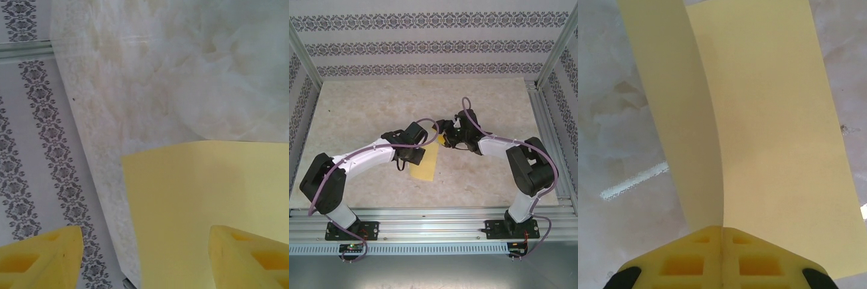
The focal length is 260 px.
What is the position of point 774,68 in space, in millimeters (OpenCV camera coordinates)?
(32, -48, 163)

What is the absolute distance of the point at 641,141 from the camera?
0.17 meters

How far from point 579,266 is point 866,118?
0.21m

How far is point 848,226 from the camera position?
16.8 cm

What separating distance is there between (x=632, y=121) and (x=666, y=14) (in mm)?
70

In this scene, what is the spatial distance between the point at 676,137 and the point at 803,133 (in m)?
0.08

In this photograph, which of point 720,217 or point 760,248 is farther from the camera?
point 720,217

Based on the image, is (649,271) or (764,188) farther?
(764,188)

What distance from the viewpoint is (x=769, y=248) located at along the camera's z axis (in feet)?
0.24

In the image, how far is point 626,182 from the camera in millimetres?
166

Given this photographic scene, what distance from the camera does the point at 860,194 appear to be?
0.550 ft

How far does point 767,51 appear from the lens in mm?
162

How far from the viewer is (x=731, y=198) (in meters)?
0.17

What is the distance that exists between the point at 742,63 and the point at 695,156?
0.213 feet

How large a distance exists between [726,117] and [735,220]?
0.07 m

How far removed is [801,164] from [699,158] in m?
0.06

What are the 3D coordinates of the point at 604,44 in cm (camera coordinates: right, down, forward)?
(-7.4, -6.2, 16.1)

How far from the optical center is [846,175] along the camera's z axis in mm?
167

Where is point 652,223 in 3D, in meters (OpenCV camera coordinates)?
(-0.046, 0.051, 0.168)

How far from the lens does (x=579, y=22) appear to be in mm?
160
